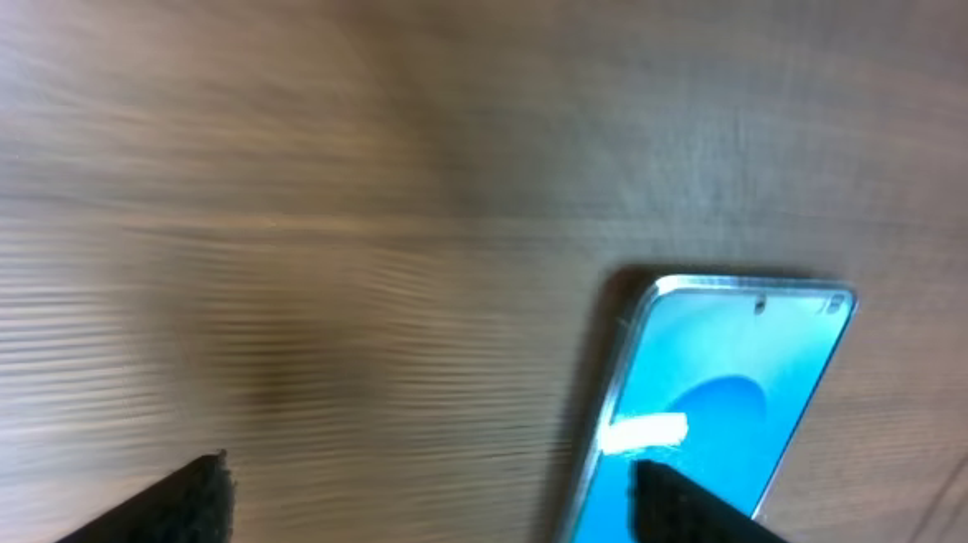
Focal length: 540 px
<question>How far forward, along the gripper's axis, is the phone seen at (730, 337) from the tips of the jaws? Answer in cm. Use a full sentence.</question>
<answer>Along the gripper's pointing direction, the phone seen at (730, 337) lies ahead of the fingertips by 4.4cm.</answer>
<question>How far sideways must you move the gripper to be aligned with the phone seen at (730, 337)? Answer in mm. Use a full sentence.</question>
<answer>Lining my fingers up with the phone seen at (730, 337) takes a sideways move of 73mm to the right.</answer>
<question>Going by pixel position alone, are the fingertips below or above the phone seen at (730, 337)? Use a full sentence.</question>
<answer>The fingertips appear below the phone seen at (730, 337) in the camera image.</answer>
